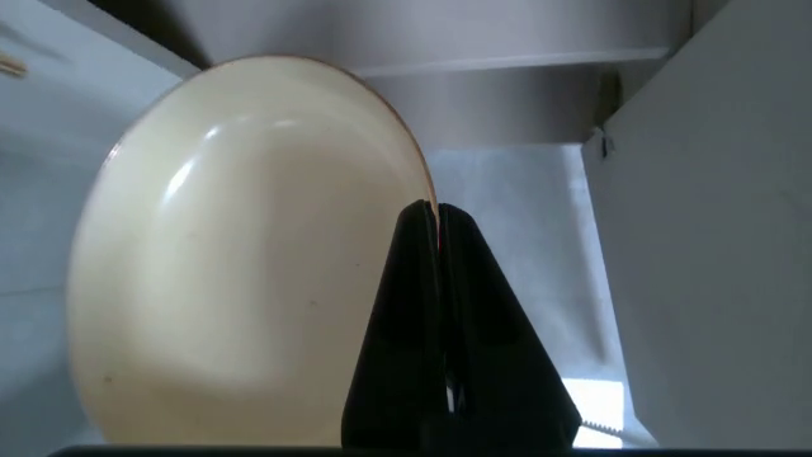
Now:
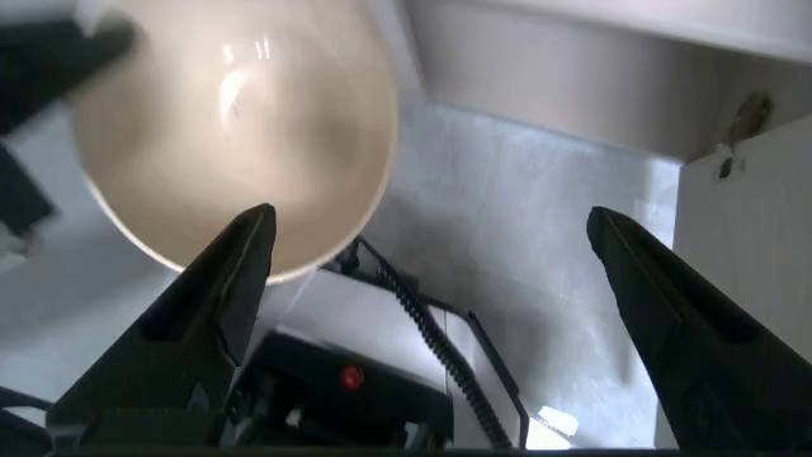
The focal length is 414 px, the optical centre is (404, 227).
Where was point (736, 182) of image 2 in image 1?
[616, 158]
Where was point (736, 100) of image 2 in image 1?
[598, 80]
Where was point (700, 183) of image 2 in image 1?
[594, 163]
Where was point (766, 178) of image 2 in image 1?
[630, 150]
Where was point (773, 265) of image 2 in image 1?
[655, 229]
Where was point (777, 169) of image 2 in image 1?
[633, 141]
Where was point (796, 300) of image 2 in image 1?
[676, 258]
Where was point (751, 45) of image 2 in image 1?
[545, 56]
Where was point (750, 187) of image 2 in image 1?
[623, 160]
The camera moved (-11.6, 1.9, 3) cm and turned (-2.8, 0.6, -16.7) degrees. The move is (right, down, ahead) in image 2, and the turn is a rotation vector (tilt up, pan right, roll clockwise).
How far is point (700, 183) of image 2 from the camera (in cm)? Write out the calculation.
Same point in image 1: (594, 163)
Lens distortion: small
Corrected for the turn = (594, 163) rotated by (2.8, -0.6, 16.7) degrees = (603, 200)
Parallax in x = 603 - 700 = -97 px
Pixels from centre = 603 - 404 = 199 px
Depth = (focal length * move right - pixels from centre * move ahead) / parallax = (414 * (-11.6) - 199 * 3) / (-97) = (-4802.4 - 597) / (-97) = -5399.4 / (-97) = 55.7 cm
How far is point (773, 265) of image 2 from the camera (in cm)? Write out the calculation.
Same point in image 1: (655, 229)
Lens distortion: small
Corrected for the turn = (655, 229) rotated by (2.8, -0.6, 16.7) degrees = (640, 280)
Parallax in x = 640 - 773 = -133 px
Pixels from centre = 640 - 404 = 236 px
Depth = (focal length * move right - pixels from centre * move ahead) / parallax = (414 * (-11.6) - 236 * 3) / (-133) = (-4802.4 - 708) / (-133) = -5510.4 / (-133) = 41.4 cm
